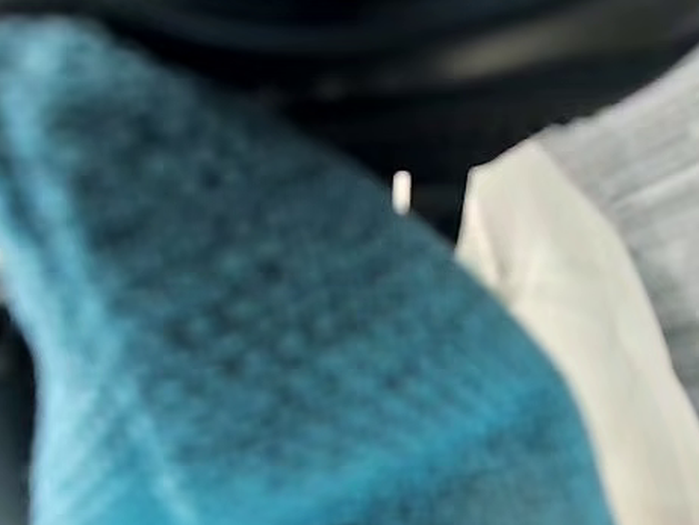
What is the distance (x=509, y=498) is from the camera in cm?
6.9

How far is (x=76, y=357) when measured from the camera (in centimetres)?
5.3

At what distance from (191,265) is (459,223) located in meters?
0.06

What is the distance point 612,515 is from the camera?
0.08 metres

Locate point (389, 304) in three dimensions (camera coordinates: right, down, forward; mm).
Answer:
(6, 6, 65)

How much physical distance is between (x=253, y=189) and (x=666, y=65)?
0.187 feet

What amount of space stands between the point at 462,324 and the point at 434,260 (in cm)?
1.0

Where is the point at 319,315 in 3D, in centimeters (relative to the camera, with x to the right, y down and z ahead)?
(-0.4, 0.7, 6.1)

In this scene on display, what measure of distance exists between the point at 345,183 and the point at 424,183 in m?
0.02

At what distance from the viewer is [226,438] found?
0.06m

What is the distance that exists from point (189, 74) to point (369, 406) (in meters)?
0.05

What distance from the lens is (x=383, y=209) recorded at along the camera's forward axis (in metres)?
0.07

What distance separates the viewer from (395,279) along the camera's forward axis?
66mm

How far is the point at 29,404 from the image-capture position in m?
0.07

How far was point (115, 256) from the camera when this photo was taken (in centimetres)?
5.3

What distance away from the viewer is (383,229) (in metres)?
0.07

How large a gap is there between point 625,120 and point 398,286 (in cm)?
75.7

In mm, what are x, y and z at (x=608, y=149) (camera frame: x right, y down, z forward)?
(388, -170, 677)
